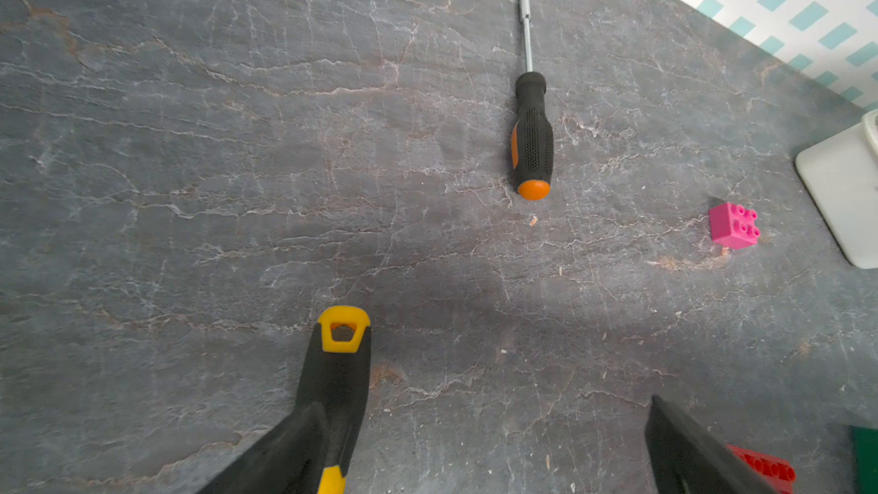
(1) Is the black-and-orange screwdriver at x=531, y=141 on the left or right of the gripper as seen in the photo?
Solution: right
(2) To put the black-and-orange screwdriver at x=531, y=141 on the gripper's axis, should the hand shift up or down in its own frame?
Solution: up
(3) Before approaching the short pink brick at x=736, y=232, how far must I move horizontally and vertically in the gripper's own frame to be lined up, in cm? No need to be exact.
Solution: right: 23 cm, down: 4 cm
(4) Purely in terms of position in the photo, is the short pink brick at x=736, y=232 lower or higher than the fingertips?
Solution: higher
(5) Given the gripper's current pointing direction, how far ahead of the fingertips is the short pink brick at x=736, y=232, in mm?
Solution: 203 mm
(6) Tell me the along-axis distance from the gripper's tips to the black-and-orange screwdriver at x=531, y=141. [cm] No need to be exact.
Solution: 17 cm
